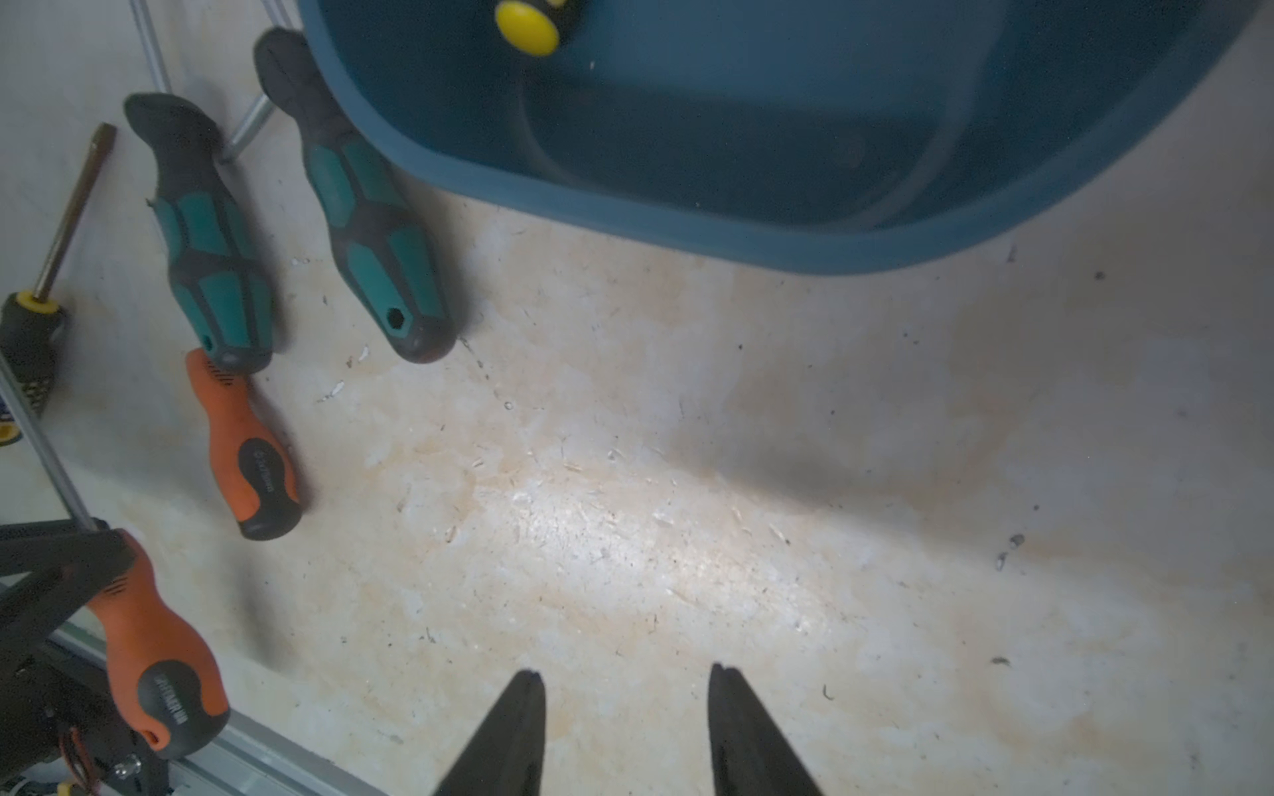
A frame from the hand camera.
If you stood beside the camera facing the same way as the lens, which side is the orange-handled screwdriver @ 254,473 on, right or left?
Left

If you slide a sheet of paper up over the printed photo from its bottom edge, which of the orange-handled screwdriver @ 254,473 or the black-and-green-handled screwdriver @ 223,294 gets hidden first?
The orange-handled screwdriver

Suppose a sheet of paper hides the photo's left half. Would most of the orange-handled screwdriver @ 254,473 be hidden?
Yes

With pixel rows counted downward from the top edge, which has the smaller row number, the orange-handled screwdriver @ 254,473 or the black-and-green-handled screwdriver @ 223,294?
The black-and-green-handled screwdriver

